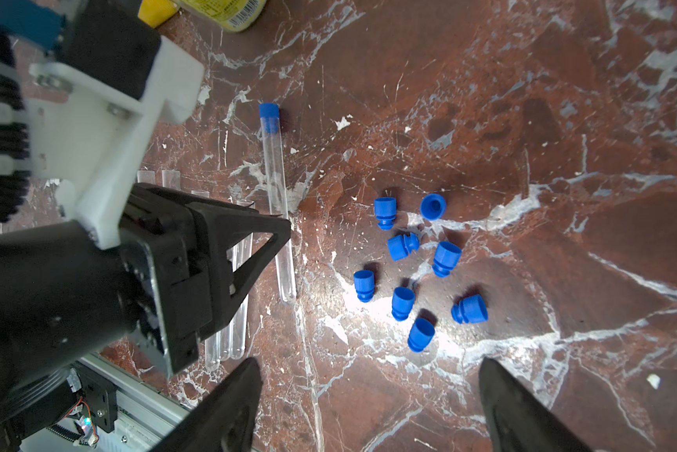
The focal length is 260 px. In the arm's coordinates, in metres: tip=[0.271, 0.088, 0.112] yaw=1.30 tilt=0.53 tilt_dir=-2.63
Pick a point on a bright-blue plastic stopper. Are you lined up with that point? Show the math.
Bright-blue plastic stopper: pixel (406, 243)
Spot straight below the gripper: (425, 279)
Error right in the picture ≈ -0.011 m
Error up in the picture ≈ 0.026 m
Picture right, in the arm's axes = (cos(yaw), sin(yaw)) = (cos(1.30), sin(1.30)) = (0.267, 0.964)
Picture up, in the arm's axes = (-sin(yaw), cos(yaw)) = (-0.964, 0.267)
Move = error right × picture right + error up × picture up = -0.011 × (0.267, 0.964) + 0.026 × (-0.964, 0.267) = (-0.028, -0.004) m
New position = tip + move = (0.271, 0.088) + (-0.028, -0.004) = (0.243, 0.084) m
Distance to move = √((-0.028)² + (-0.004)²) = 0.028 m
Lined up (within 0.02 m)? 0.028 ≥ 0.02, so no
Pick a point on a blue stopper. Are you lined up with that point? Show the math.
Blue stopper: pixel (468, 312)
Spot straight below the gripper: (425, 279)
Error right in the picture ≈ 0.030 m
Error up in the picture ≈ -0.012 m
Picture right, in the arm's axes = (cos(yaw), sin(yaw)) = (cos(1.30), sin(1.30)) = (0.267, 0.964)
Picture up, in the arm's axes = (-sin(yaw), cos(yaw)) = (-0.964, 0.267)
Move = error right × picture right + error up × picture up = 0.030 × (0.267, 0.964) + (-0.012) × (-0.964, 0.267) = (0.020, 0.026) m
New position = tip + move = (0.271, 0.088) + (0.020, 0.026) = (0.291, 0.114) m
Distance to move = √(0.020² + 0.026²) = 0.033 m
Lined up (within 0.02 m)? 0.033 ≥ 0.02, so no
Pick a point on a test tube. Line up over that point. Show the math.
Test tube: pixel (270, 111)
Spot straight below the gripper: (425, 279)
Error right in the picture ≈ -0.126 m
Error up in the picture ≈ 0.120 m
Picture right, in the arm's axes = (cos(yaw), sin(yaw)) = (cos(1.30), sin(1.30)) = (0.267, 0.964)
Picture up, in the arm's axes = (-sin(yaw), cos(yaw)) = (-0.964, 0.267)
Move = error right × picture right + error up × picture up = -0.126 × (0.267, 0.964) + 0.120 × (-0.964, 0.267) = (-0.149, -0.089) m
New position = tip + move = (0.271, 0.088) + (-0.149, -0.089) = (0.122, -0.001) m
Distance to move = √((-0.149)² + (-0.089)²) = 0.174 m
Lined up before moving (within 0.02 m)? 0.174 ≥ 0.02, so no
